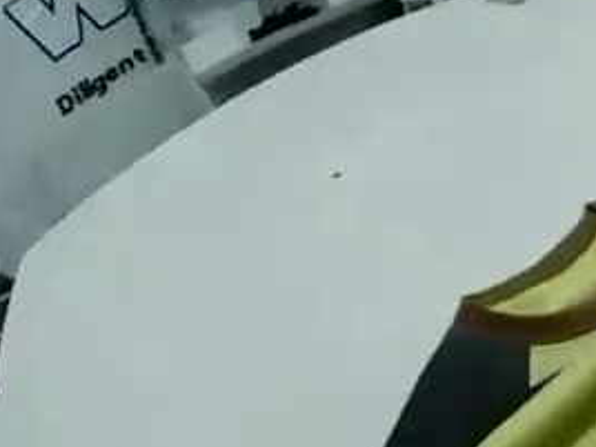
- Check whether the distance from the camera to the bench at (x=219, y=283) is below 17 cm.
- No.
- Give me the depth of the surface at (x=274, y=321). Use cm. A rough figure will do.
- 33 cm.
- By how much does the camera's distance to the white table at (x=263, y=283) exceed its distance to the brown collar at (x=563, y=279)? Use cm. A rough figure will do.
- 13 cm.
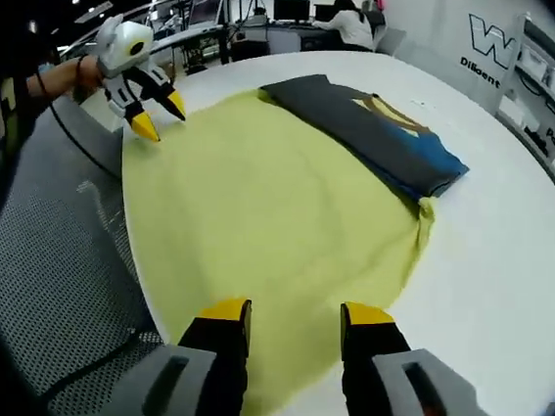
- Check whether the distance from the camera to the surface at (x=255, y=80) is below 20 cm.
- No.
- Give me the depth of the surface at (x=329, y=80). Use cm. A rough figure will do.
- 39 cm.
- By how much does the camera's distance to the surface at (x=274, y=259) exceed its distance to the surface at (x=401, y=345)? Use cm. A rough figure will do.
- 10 cm.
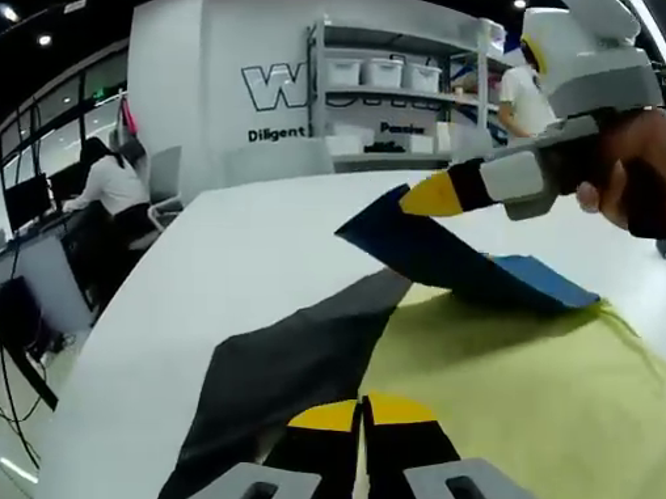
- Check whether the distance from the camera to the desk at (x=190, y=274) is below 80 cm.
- Yes.
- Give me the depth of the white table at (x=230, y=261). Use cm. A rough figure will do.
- 40 cm.
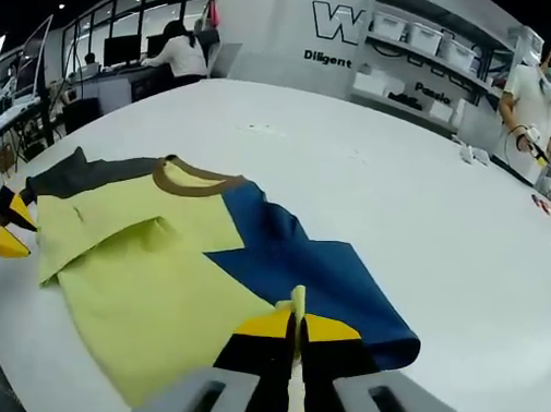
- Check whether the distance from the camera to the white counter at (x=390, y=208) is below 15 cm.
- No.
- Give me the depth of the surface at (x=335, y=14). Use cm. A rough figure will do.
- 181 cm.
